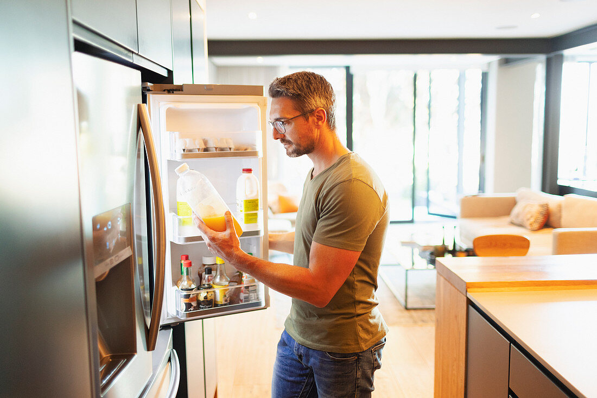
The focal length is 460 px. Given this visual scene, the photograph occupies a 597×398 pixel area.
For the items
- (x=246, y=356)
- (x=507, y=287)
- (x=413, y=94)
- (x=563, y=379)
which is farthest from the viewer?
(x=413, y=94)

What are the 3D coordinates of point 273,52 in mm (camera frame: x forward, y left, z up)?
(5809, 319, 1854)

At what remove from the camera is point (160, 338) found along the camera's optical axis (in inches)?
62.8

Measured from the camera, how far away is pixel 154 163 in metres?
1.19

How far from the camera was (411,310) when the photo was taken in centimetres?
383

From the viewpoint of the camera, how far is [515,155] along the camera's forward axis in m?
6.92

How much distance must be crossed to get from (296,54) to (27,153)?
5.41 m

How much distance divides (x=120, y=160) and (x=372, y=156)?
681 cm

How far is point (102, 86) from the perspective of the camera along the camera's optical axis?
0.98 metres

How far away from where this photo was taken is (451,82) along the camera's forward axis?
7559mm

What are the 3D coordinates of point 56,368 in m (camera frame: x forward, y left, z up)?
(0.80, 0.42, -0.29)

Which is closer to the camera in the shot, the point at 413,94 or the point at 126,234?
the point at 126,234

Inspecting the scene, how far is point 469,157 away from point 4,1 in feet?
25.2

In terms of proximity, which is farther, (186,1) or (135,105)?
(186,1)

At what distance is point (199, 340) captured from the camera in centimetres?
213

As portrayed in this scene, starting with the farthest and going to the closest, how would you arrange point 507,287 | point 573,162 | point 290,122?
point 573,162 → point 507,287 → point 290,122

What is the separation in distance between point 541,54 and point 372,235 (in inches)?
225

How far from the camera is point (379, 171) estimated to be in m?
7.68

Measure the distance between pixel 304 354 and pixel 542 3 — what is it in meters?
4.31

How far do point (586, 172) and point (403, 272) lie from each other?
120 inches

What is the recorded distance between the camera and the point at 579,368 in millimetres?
1132

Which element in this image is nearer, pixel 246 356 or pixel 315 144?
pixel 315 144

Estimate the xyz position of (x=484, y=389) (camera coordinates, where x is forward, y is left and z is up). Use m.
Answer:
(1.65, -0.67, -0.68)
